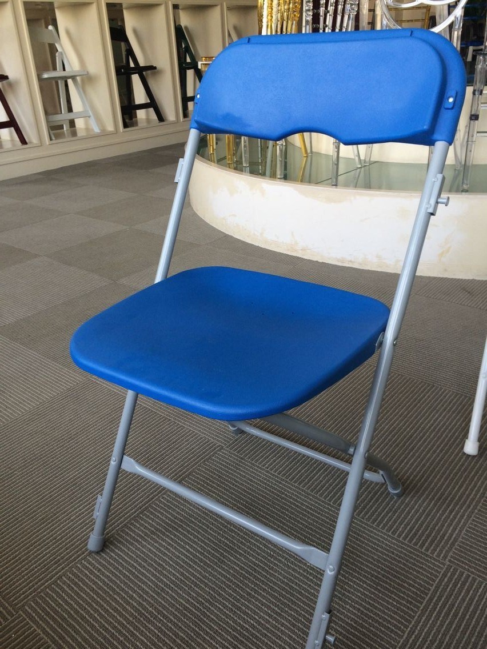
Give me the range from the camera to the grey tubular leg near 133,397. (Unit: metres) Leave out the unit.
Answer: 1.250
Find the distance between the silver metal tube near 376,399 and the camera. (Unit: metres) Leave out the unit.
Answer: 1.096
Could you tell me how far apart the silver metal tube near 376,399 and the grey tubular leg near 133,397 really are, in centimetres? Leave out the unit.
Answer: 35.7
